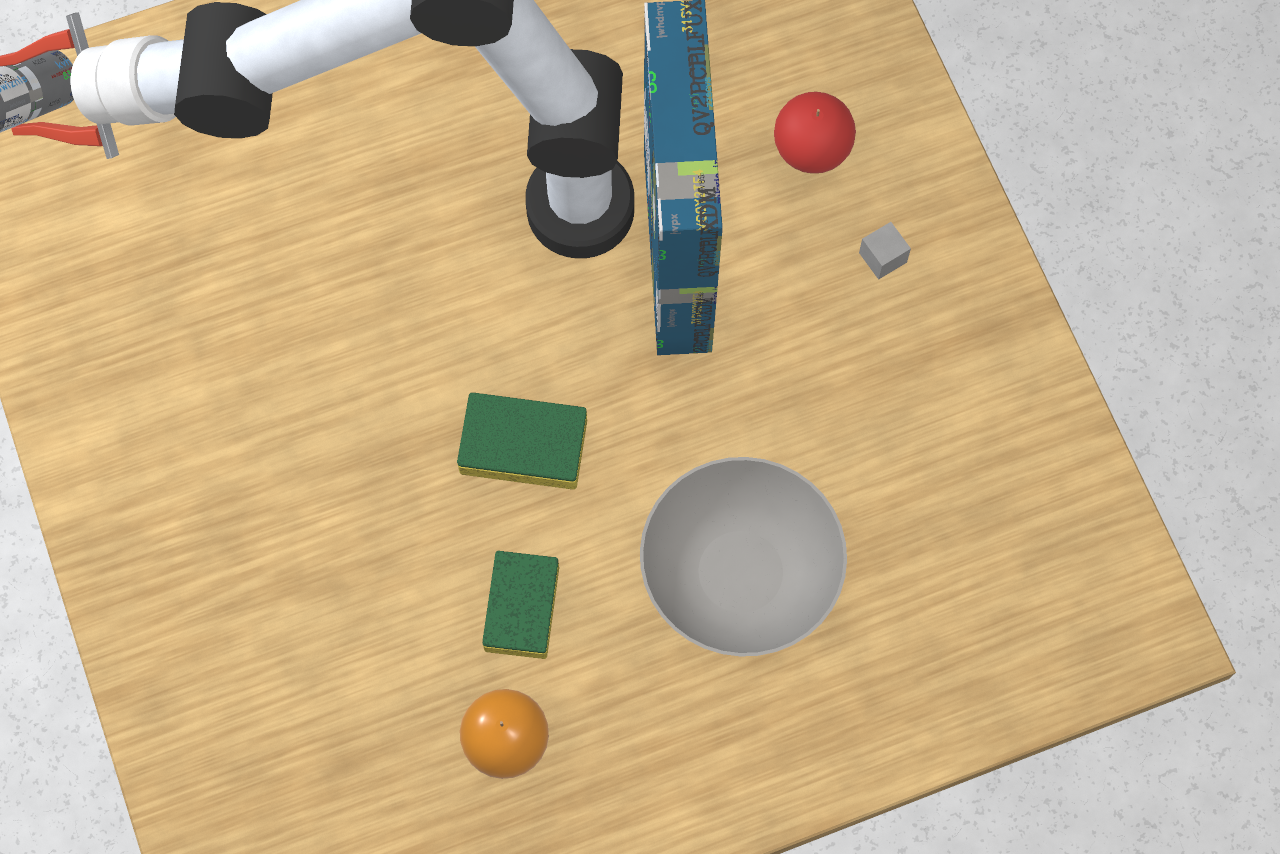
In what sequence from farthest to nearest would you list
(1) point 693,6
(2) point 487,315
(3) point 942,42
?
(3) point 942,42
(2) point 487,315
(1) point 693,6

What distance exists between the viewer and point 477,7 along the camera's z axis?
168.9 centimetres

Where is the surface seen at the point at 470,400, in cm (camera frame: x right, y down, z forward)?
(-15.1, -2.4, 202.6)

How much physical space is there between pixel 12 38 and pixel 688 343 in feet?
4.460

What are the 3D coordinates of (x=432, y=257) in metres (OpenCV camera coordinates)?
(-0.193, -0.157, 2.105)

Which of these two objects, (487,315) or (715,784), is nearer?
(715,784)

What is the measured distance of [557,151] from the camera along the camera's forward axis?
1911mm

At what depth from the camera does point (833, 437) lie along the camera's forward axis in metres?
2.046

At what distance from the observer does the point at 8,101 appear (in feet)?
6.311

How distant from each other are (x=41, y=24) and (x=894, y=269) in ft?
4.663

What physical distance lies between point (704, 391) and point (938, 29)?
1.112m

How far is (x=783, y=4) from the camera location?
2193 millimetres

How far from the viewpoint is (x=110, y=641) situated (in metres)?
1.984

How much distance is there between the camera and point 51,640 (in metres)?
2.725

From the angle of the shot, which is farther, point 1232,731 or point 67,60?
point 1232,731

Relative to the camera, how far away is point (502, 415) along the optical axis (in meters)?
2.021

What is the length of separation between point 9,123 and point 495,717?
654 millimetres
